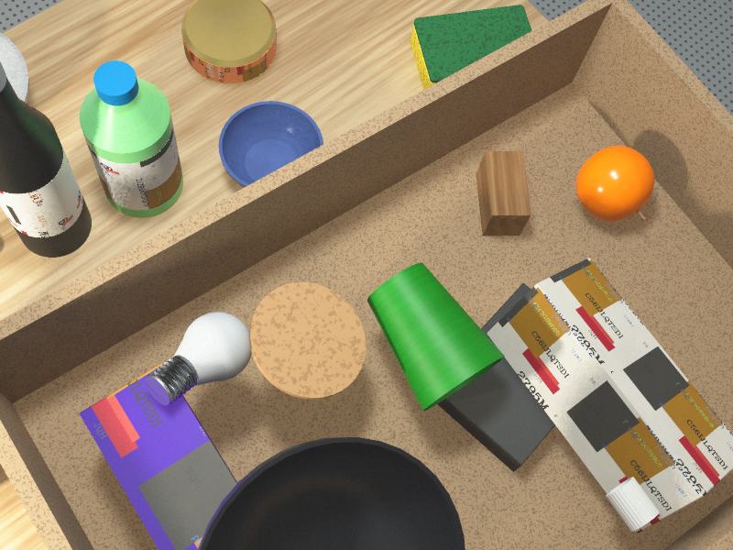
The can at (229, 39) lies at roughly 84 centimetres from the camera.
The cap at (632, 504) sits 67 centimetres from the camera.
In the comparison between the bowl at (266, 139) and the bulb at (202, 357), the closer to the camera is the bulb.
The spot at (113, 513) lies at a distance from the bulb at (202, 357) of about 16 centimetres.
